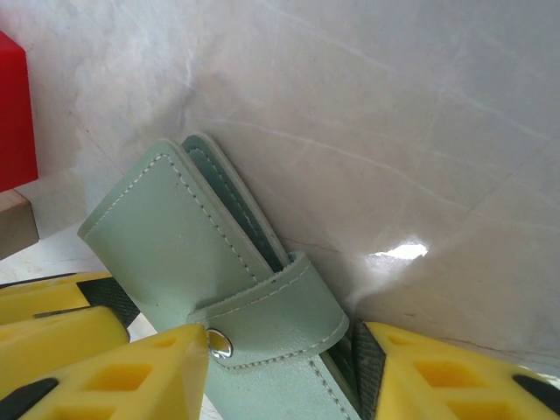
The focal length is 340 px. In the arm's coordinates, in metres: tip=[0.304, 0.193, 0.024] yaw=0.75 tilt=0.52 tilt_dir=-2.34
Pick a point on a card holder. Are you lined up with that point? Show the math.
Card holder: at (176, 237)
Where the gripper would land: (281, 340)
Offset right in the image ≈ -0.032 m
Offset up in the image ≈ 0.024 m
Image right, in the arm's axes = (cos(yaw), sin(yaw)) = (cos(0.75), sin(0.75)) = (0.732, 0.682)
Image up, in the arm's axes = (-sin(yaw), cos(yaw)) = (-0.682, 0.732)
Move = offset right · image right + offset up · image up = -0.032 · (0.732, 0.682) + 0.024 · (-0.682, 0.732) = (-0.040, -0.004) m
Goal = tip + move = (0.304, 0.193) + (-0.040, -0.004) = (0.264, 0.189) m
Length of the move = √((-0.040)² + (-0.004)²) = 0.040 m
Lined up (within 0.02 m)? 0.040 ≥ 0.02, so no
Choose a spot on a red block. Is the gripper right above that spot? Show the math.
Red block: at (16, 115)
Where the gripper would land: (281, 340)
Offset right in the image ≈ -0.122 m
Offset up in the image ≈ 0.048 m
Image right, in the arm's axes = (cos(yaw), sin(yaw)) = (cos(0.75), sin(0.75)) = (0.732, 0.682)
Image up, in the arm's axes = (-sin(yaw), cos(yaw)) = (-0.682, 0.732)
Move = offset right · image right + offset up · image up = -0.122 · (0.732, 0.682) + 0.048 · (-0.682, 0.732) = (-0.122, -0.048) m
Goal = tip + move = (0.304, 0.193) + (-0.122, -0.048) = (0.182, 0.145) m
Length of the move = √((-0.122)² + (-0.048)²) = 0.131 m
Lined up (within 0.02 m)? 0.131 ≥ 0.02, so no
